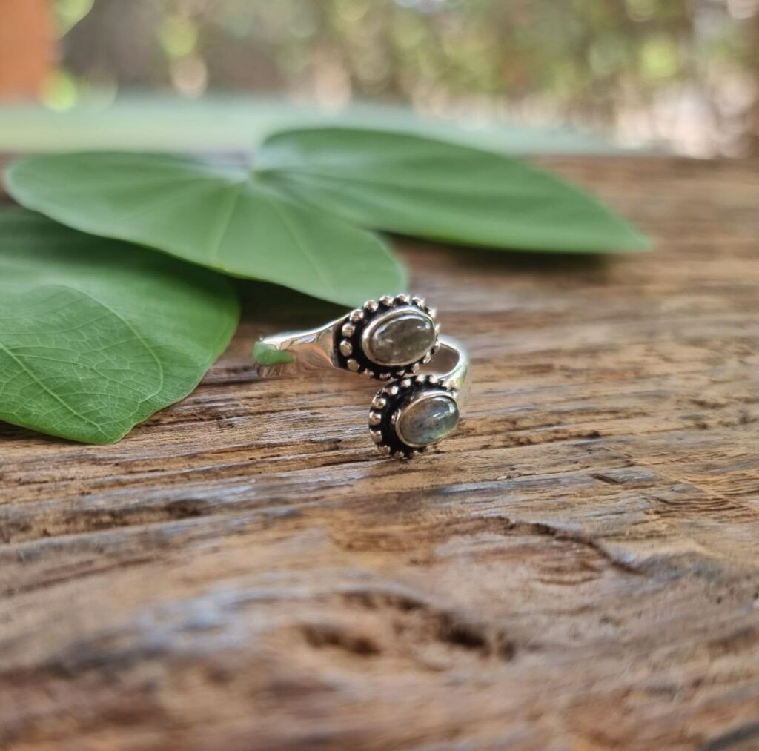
Let's figure out how wide the silver bezel setting @ (368, 324) is. Give it in inches. Reply in plain English.
Answer: Looks like 0.3 inches.
What is the longest measurement of the silver ring @ (390, 360), in inches? Reply in plain English.
Answer: That's around 0.8 inches.
Say the depth of the oval gemstone @ (401, 338). Give it in inches. Reply in plain English.
Answer: The oval gemstone @ (401, 338) sits about 5.0 inches away.
